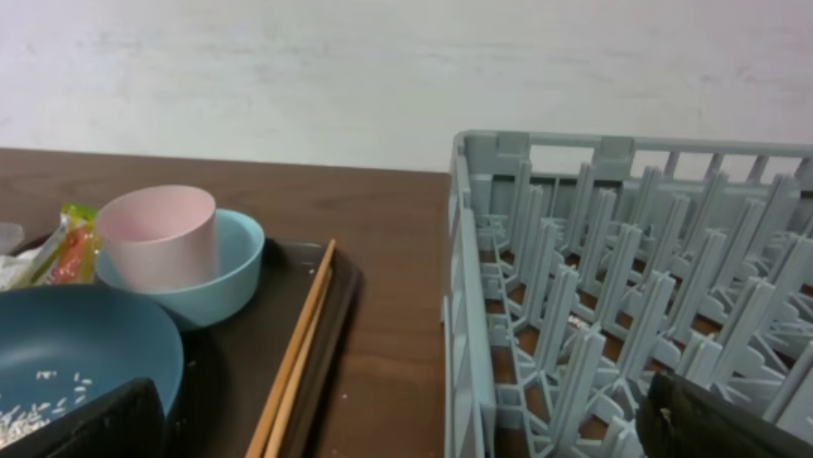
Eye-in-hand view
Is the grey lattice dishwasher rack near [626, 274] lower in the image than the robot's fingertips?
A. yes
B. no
B
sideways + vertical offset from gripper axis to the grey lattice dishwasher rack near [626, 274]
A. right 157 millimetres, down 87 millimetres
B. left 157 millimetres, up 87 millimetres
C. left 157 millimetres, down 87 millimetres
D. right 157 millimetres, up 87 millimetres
A
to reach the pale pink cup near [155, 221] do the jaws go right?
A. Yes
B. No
B
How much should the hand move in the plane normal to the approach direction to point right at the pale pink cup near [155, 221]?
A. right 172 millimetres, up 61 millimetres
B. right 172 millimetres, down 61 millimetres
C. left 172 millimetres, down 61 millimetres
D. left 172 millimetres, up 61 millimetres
C
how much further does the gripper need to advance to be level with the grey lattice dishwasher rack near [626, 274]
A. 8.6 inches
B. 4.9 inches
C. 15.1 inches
A
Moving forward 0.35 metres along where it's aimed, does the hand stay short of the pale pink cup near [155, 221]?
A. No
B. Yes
A
